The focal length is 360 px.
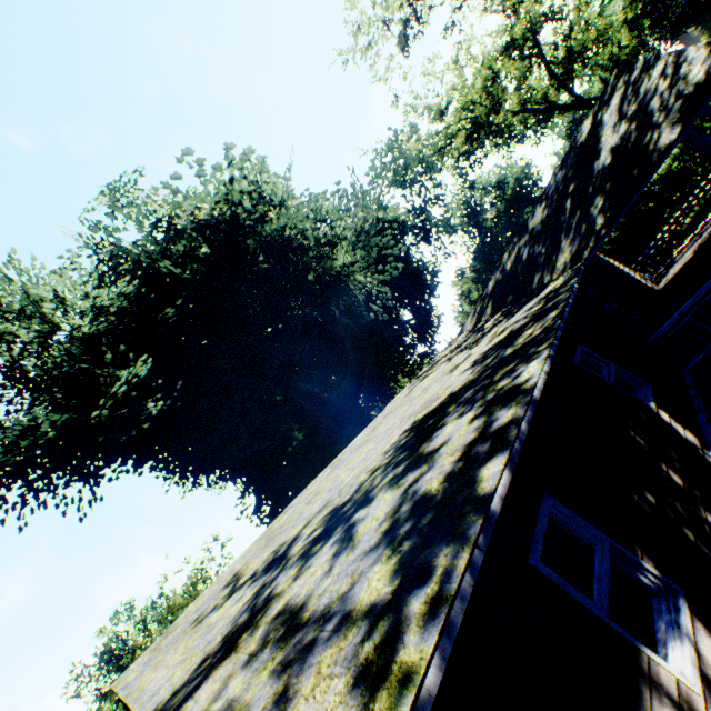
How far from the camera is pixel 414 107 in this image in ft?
85.6

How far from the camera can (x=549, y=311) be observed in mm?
6133

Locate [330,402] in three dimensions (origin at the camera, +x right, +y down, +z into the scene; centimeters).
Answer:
(-153, 290, 2183)

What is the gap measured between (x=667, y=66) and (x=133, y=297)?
21.4 m

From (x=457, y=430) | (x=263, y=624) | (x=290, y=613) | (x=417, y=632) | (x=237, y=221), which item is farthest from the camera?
(x=237, y=221)

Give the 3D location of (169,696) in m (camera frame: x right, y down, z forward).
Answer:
(-1.77, 3.23, 3.38)

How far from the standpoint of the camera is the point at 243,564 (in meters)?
6.31

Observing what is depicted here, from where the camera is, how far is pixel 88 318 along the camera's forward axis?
48.0 ft

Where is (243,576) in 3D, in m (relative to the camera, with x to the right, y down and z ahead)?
(-1.74, 3.43, 5.54)

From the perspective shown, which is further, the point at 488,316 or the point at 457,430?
the point at 488,316

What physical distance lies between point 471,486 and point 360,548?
1.20 meters

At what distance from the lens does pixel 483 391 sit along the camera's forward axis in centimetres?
468

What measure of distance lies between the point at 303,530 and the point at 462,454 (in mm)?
3131

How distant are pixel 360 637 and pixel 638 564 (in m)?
3.73

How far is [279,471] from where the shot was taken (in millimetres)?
23469

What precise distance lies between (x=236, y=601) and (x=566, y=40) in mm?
38274

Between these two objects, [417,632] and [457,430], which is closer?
[417,632]

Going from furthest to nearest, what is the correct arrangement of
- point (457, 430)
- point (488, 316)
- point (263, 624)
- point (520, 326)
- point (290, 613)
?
point (488, 316) → point (520, 326) → point (457, 430) → point (263, 624) → point (290, 613)

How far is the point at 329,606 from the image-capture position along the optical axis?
2.60 meters

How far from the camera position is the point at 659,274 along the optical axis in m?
16.0

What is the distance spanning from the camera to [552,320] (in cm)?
536

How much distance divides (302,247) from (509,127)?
22.2 meters

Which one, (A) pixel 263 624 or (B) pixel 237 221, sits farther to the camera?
(B) pixel 237 221
